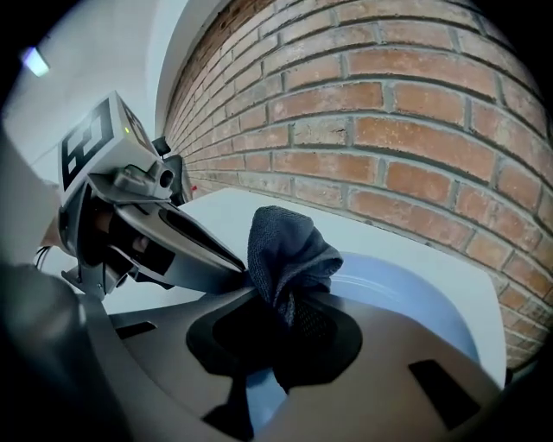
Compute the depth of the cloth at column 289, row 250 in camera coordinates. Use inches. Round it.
4 inches
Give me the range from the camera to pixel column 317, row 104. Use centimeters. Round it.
18 centimeters
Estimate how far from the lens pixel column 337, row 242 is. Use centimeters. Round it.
20 centimeters
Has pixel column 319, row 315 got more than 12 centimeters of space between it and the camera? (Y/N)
N
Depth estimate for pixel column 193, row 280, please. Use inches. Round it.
3 inches
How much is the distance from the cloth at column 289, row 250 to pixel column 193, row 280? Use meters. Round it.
0.08 meters
